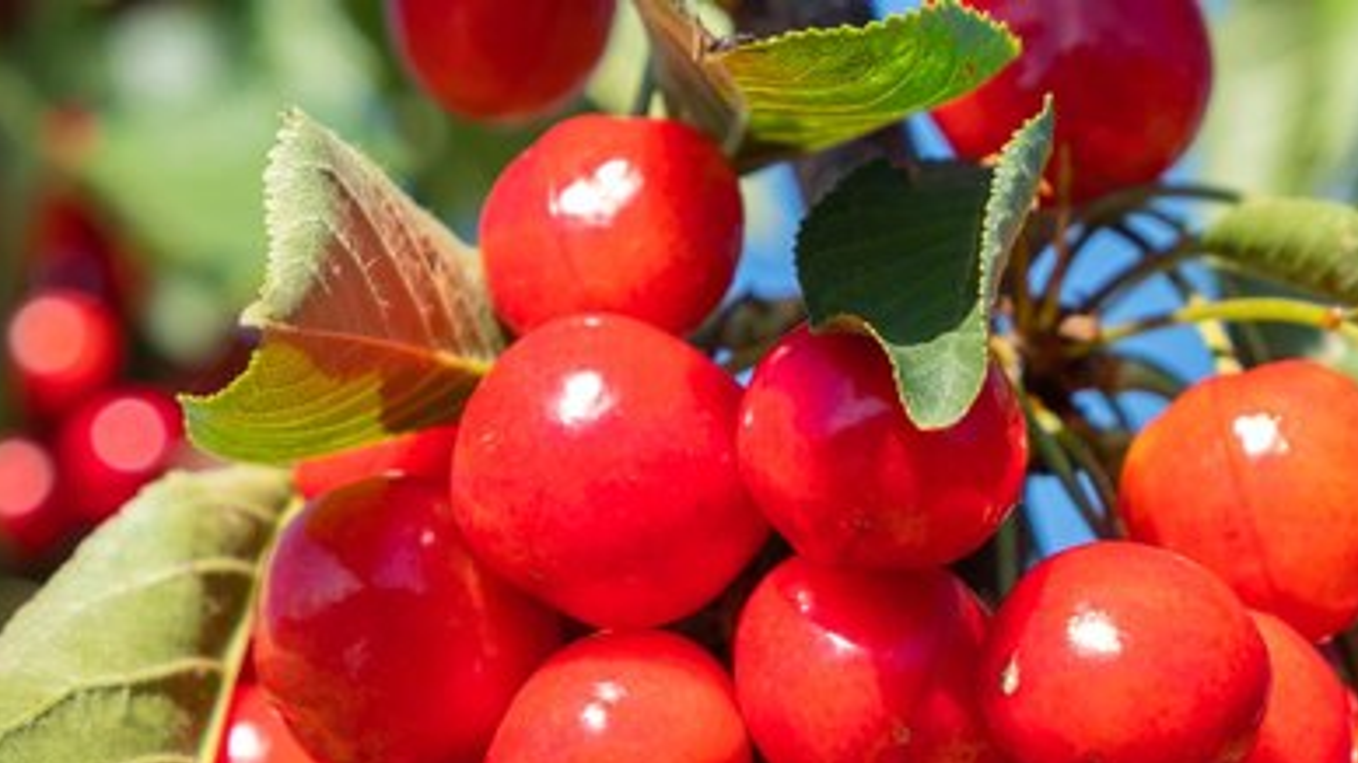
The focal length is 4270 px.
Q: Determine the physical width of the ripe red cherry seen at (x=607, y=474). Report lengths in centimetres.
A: around 2.2 centimetres
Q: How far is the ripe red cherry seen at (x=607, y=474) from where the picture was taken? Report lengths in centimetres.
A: around 28.8 centimetres
